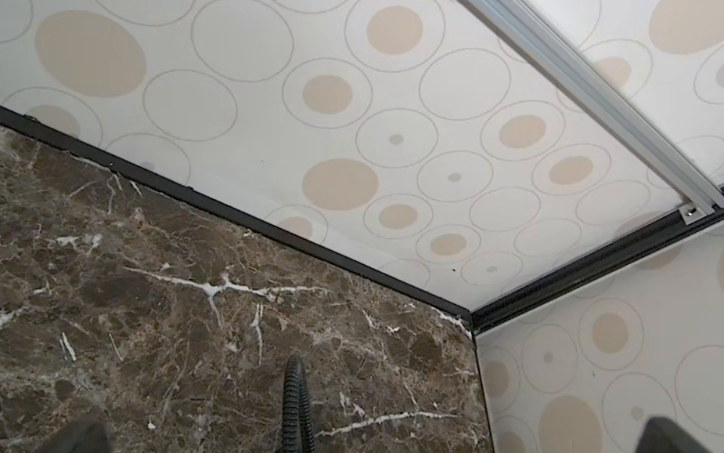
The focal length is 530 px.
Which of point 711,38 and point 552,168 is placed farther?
point 552,168

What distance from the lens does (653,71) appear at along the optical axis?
1.890ft

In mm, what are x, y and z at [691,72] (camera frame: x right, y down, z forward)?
(378, -166, 582)

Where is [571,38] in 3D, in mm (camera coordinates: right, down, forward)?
(222, -187, 533)

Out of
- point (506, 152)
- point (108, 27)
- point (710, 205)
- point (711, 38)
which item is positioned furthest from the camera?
point (710, 205)

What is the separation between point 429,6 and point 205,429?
1.503 feet

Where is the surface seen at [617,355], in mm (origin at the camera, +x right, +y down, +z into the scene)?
(390, 178, 829)

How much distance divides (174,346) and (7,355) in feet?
0.493

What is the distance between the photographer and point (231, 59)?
1.791 feet

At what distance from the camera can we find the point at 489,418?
0.887m

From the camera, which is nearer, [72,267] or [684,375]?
[72,267]

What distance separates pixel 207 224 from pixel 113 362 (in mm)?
191

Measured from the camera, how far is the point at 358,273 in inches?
32.28

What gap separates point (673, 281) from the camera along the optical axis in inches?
31.29

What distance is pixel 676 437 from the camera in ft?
0.302

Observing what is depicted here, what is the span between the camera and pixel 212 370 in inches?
23.39

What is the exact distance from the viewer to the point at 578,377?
868 mm

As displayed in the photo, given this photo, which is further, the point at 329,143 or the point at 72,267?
the point at 329,143

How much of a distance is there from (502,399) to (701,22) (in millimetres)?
655

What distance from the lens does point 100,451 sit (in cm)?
10.2

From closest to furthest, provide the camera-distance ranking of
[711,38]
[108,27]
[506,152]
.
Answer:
1. [108,27]
2. [711,38]
3. [506,152]

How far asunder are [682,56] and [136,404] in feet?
2.170

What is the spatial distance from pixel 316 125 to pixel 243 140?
9.4 centimetres
